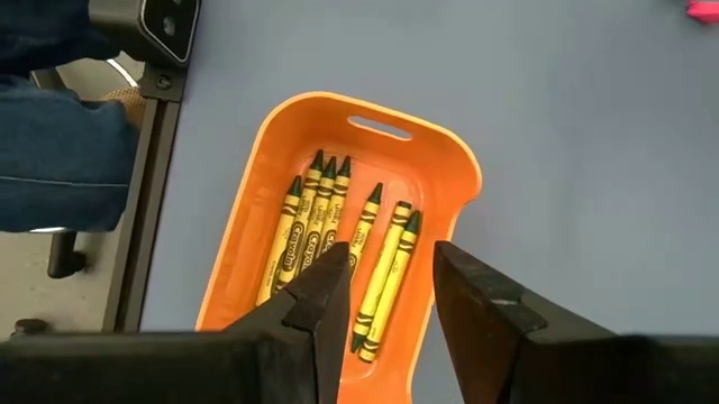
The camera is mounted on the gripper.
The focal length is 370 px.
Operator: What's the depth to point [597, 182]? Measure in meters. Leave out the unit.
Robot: 0.235
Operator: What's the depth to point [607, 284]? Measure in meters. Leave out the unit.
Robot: 0.231
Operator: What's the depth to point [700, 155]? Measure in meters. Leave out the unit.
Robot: 0.240
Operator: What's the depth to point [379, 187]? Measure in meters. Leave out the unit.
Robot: 0.217
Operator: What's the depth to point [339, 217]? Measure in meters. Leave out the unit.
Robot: 0.215
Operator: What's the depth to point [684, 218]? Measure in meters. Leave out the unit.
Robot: 0.237
